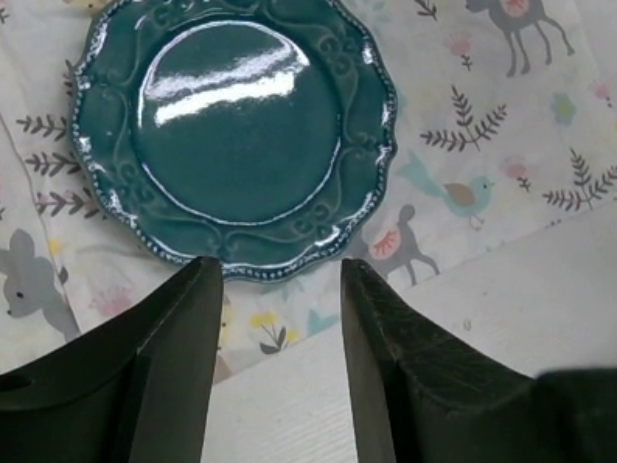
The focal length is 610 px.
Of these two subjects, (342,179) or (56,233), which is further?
(342,179)

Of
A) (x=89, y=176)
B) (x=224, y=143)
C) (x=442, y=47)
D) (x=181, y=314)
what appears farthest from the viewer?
(x=442, y=47)

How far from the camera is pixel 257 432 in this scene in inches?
15.16

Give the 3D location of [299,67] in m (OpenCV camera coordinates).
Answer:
(-0.006, -0.108, 0.397)

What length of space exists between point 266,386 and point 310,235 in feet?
0.325

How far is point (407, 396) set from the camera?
2.75 inches

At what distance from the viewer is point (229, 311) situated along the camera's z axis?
0.381 m

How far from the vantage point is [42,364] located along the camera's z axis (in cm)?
8.4

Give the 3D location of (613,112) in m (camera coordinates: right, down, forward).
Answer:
(0.243, -0.095, 0.482)

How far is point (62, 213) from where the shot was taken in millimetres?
352

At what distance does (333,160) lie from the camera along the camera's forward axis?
1.309 feet

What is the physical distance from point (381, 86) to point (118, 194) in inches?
7.17

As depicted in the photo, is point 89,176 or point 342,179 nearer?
point 89,176

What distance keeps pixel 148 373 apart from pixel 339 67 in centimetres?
34.5

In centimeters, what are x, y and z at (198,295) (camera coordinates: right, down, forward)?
(-2.2, 1.3, 12.1)

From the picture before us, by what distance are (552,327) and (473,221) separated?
0.102 metres

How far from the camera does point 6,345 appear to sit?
0.342 meters

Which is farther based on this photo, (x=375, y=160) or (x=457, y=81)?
(x=457, y=81)

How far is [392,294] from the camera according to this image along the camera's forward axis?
11.8 cm

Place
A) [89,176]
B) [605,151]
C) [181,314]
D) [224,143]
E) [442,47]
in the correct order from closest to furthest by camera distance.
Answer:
[181,314], [89,176], [224,143], [442,47], [605,151]

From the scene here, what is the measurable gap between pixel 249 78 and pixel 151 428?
328mm

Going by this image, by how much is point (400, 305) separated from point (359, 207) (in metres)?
0.285

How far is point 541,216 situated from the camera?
45.6 cm
